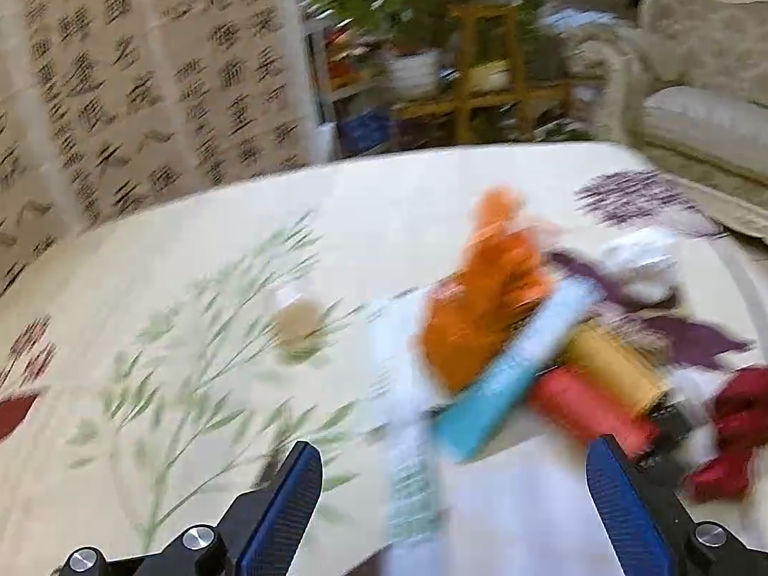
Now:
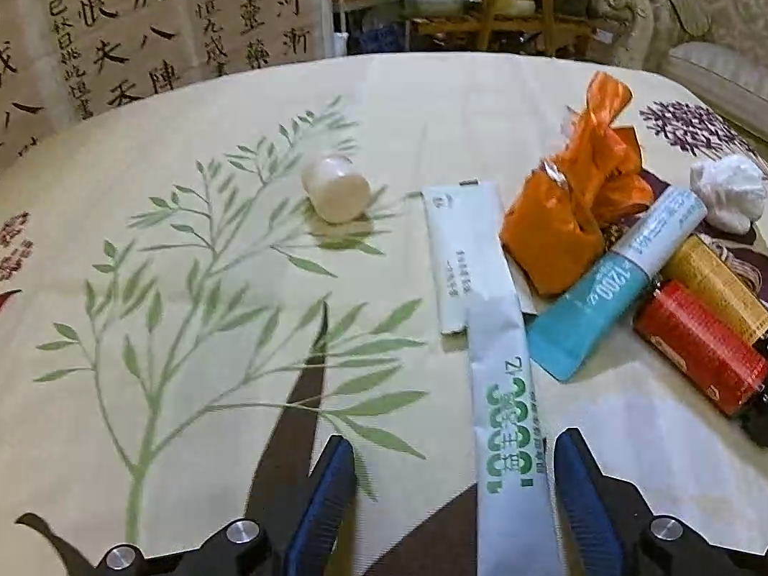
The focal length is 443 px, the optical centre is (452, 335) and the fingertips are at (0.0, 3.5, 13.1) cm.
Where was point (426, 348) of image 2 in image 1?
[359, 439]
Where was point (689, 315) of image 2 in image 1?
[584, 392]
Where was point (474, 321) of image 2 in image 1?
[394, 417]
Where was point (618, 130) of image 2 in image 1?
[516, 234]
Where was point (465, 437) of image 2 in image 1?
[384, 507]
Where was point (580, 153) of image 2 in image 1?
[476, 265]
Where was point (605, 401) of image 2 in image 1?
[499, 476]
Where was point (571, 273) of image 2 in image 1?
[471, 370]
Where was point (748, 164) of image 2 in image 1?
[657, 235]
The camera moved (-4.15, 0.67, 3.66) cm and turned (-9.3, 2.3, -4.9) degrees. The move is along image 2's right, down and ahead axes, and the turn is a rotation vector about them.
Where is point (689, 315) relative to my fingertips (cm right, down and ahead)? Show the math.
In image 1: (584, 392)
Lens distortion: too large to triangulate
Estimated depth ≈ 13.7 cm
Right of the camera ≈ 8.2 cm
Down from the camera ≈ -0.7 cm
From the fingertips = (right, down, depth) − fingertips = (8.2, -0.7, 13.7) − (0.0, 3.5, 13.1) = (8.2, -4.2, 0.6) cm
Between the fingers? no
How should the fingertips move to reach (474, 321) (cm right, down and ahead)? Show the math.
In image 1: (394, 417)
Lens distortion: small
Corrected for the turn = (394, 417) rotated by (9.3, -2.3, 4.9) degrees = (373, 339)
Shift in x = 373 − 474 = -101 px
Pixels from centre = 373 − 452 = -79 px
Depth = (focal length × move right − pixels from centre × move ahead) ÷ shift = (443 × (-4.15) − (-79) × 3.66) ÷ (-101) = (-1838.45 − (-289.14)) ÷ (-101) = -1549.31 ÷ (-101) = 15.3 cm
Right of the camera = (x − centre x) × depth ÷ focal length = (474 − 452) × 15.3 ÷ 443 = 0.8 cm
Down from the camera = (y − centre y) × depth ÷ focal length = (321 − 335) × 15.3 ÷ 443 = -0.5 cm
From the fingertips = (right, down, depth) − fingertips = (0.8, -0.5, 15.3) − (0.0, 3.5, 13.1) = (0.8, -4.0, 2.2) cm
Between the fingers? no
